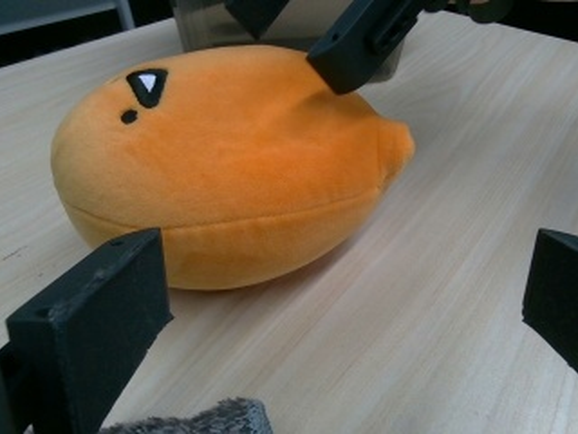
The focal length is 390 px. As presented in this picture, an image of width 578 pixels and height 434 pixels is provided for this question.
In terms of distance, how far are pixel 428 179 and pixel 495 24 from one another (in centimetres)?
35.4

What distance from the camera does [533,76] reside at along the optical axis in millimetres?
382

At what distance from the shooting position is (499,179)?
0.874 ft

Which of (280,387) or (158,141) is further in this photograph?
(280,387)

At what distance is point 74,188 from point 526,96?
377mm

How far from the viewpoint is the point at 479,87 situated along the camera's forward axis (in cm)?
36.4

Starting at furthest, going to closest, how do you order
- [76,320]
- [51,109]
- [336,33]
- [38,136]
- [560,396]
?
[51,109] > [38,136] > [560,396] > [336,33] > [76,320]

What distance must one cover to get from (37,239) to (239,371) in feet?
0.485

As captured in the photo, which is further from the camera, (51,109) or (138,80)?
(51,109)

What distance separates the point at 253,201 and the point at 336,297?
8.3 centimetres

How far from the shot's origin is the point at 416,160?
0.284m

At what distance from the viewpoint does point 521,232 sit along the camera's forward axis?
0.231 meters

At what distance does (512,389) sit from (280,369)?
0.102m

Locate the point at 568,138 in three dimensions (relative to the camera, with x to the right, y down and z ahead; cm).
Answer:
(22.5, -6.3, 30.2)

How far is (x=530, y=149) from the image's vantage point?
0.292 m

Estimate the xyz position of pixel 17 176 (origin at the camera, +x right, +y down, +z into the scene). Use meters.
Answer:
(-0.185, -0.028, 0.277)

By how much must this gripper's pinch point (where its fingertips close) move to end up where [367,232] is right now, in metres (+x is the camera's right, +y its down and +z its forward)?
(0.031, 0.002, 0.121)

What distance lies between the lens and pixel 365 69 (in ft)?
0.463

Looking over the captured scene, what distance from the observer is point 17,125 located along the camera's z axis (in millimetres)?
324

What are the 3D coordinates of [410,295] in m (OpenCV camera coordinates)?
(0.064, 0.041, 0.201)

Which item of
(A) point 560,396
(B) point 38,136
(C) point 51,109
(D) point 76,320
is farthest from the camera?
(C) point 51,109

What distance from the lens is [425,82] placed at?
0.372m

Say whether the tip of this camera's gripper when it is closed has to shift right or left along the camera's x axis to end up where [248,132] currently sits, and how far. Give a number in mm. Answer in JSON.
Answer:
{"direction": "left", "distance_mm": 31}

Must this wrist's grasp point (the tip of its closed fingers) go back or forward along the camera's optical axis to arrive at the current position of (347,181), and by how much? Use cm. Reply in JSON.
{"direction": "forward", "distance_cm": 4.5}

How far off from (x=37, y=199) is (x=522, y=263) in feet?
0.981

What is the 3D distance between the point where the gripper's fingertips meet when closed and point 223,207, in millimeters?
50
